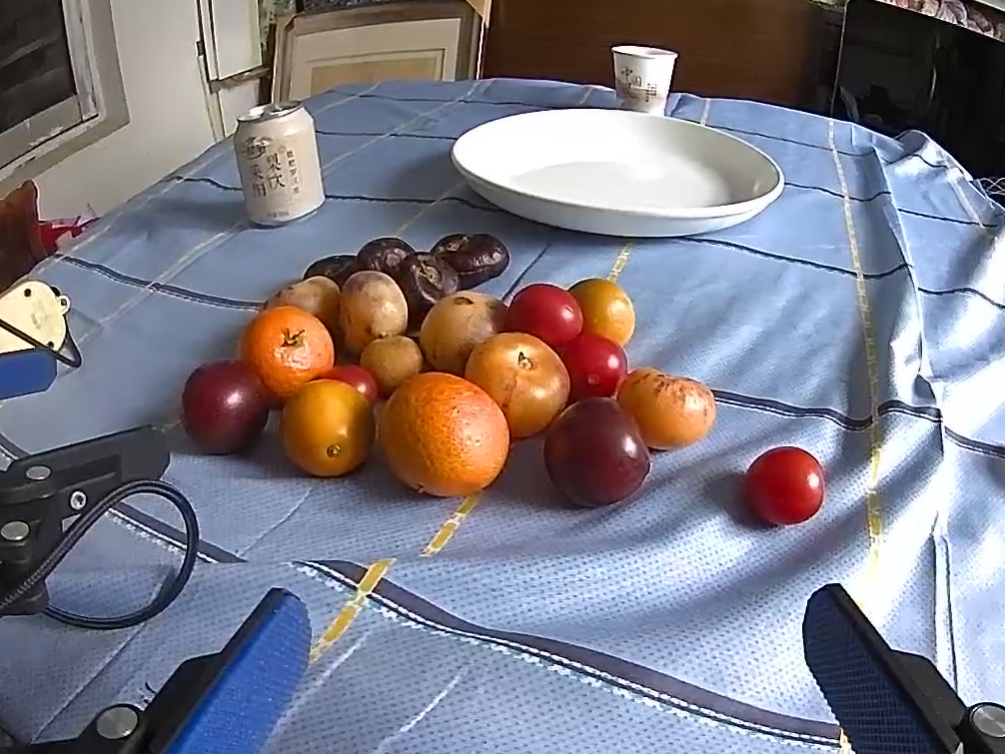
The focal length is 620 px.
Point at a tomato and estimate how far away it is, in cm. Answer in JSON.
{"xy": [785, 488], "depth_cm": 21.6}
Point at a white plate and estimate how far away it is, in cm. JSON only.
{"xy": [574, 169], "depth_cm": 49.3}
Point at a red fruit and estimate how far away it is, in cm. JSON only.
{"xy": [225, 407], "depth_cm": 22.4}
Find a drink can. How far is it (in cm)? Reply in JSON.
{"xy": [275, 137], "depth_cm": 38.1}
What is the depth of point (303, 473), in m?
0.231
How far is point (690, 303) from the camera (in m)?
0.346
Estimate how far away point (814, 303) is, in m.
0.353
